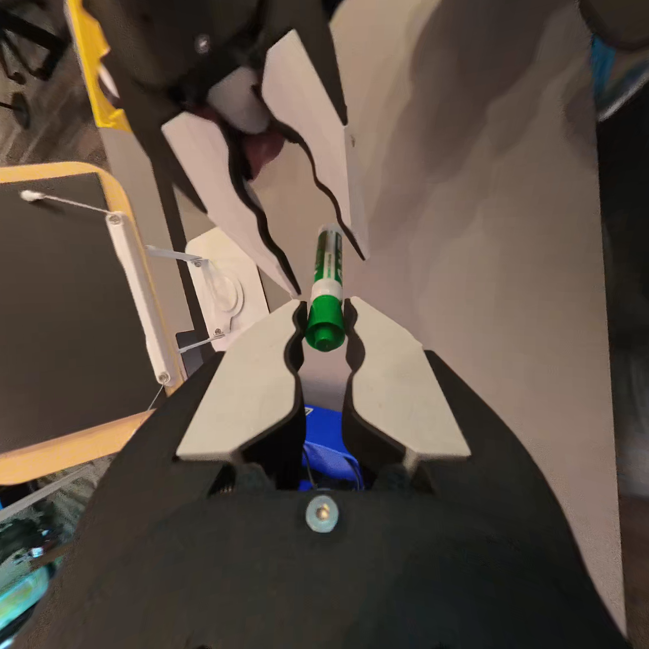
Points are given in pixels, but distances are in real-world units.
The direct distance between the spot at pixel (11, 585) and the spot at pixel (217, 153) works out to 6.513 metres.
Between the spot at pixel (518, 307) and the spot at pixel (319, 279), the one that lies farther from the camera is the spot at pixel (518, 307).
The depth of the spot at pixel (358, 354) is 0.095 metres.
